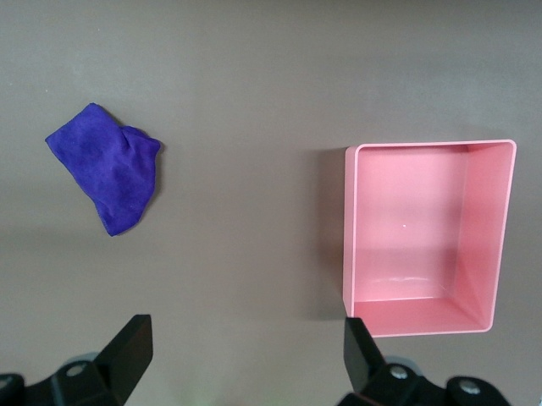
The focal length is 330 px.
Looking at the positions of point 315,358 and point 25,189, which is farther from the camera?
point 315,358

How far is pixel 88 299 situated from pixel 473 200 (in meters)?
0.74

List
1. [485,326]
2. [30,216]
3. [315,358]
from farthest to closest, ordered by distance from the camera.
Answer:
[315,358] > [30,216] > [485,326]

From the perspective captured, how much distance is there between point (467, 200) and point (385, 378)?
0.59 metres

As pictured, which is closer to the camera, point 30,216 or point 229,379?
point 30,216

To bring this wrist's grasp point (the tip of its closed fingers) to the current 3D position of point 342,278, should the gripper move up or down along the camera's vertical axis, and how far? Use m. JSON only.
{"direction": "down", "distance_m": 0.084}

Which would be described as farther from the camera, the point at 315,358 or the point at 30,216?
the point at 315,358

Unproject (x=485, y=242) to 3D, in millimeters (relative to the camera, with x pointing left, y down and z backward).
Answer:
(-365, 65, -557)

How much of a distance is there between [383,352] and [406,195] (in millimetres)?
330

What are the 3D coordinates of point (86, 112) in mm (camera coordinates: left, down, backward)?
(309, -153, -539)

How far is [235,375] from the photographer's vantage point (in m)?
0.68

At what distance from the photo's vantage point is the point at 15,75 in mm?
537

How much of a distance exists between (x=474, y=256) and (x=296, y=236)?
32.3 centimetres

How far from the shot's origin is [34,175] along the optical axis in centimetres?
57.5

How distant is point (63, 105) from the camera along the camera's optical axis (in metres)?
0.55

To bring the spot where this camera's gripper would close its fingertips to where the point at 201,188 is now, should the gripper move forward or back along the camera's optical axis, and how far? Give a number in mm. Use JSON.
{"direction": "forward", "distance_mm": 423}

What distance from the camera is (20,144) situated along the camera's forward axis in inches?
22.14

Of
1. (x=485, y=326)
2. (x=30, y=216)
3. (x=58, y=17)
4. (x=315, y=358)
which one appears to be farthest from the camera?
(x=315, y=358)

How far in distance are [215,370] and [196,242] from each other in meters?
0.28

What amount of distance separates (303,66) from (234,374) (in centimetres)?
61.2

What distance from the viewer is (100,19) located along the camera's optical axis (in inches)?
20.46

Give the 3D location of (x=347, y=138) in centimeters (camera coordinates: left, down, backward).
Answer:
(-13.0, -11.5, -57.2)

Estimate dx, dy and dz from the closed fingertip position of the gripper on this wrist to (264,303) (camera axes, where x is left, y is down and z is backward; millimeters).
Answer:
(6, 134, -476)

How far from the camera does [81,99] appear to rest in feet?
1.80

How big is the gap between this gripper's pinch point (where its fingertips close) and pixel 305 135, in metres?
0.45

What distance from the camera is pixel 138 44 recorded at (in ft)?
1.74

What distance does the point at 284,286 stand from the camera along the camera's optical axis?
2.077 feet
